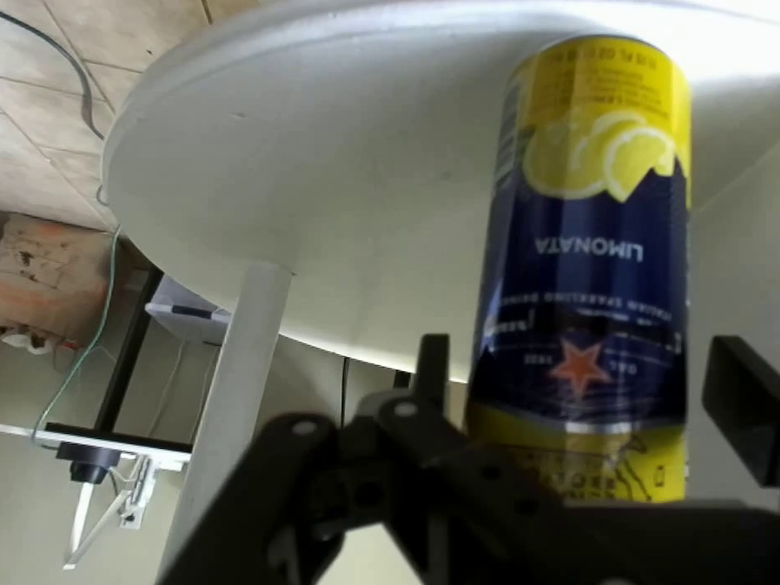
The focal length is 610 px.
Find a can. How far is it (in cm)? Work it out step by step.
Position in the image: (585, 238)
Endpoints: (483, 266), (687, 269)
Size in the image = √((687 - 483)² + (269 - 266)²) = 204 px
Actual size ≈ 5.3 cm
Distance from the camera = focal length · actual size / size in the image = 610 · 5.3 / 204 = 15.8 cm
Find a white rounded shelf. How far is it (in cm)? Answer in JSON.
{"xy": [327, 181], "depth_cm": 28.2}
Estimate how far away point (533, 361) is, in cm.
14.3
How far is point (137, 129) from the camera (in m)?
0.262
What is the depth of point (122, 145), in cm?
27.9
